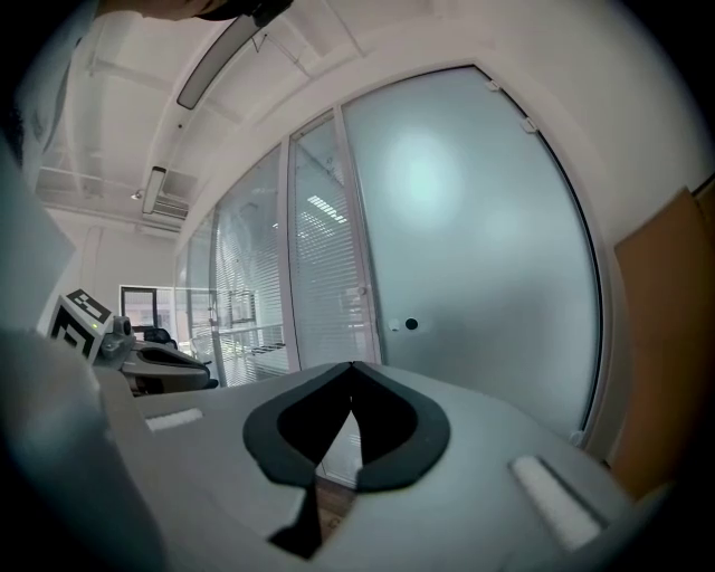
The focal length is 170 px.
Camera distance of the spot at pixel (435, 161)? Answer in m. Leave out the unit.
0.538
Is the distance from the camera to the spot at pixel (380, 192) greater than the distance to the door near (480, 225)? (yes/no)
yes
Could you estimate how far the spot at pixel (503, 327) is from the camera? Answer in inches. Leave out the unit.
16.6
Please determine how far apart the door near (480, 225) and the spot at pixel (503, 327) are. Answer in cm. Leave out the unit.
34.0
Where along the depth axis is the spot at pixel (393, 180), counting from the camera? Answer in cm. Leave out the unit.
61.2
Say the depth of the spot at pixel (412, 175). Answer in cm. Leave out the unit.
57.7
